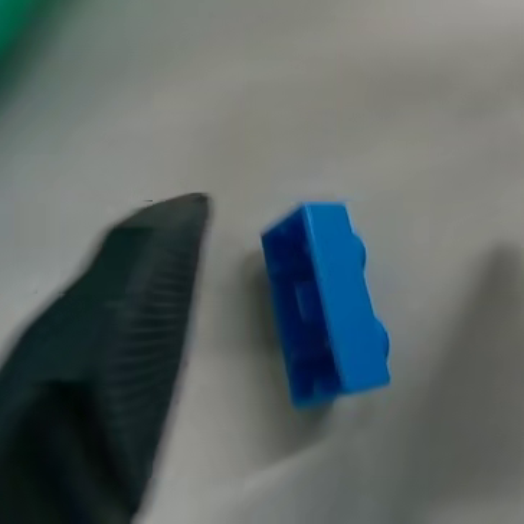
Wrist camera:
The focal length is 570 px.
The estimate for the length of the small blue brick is 0.03 metres.
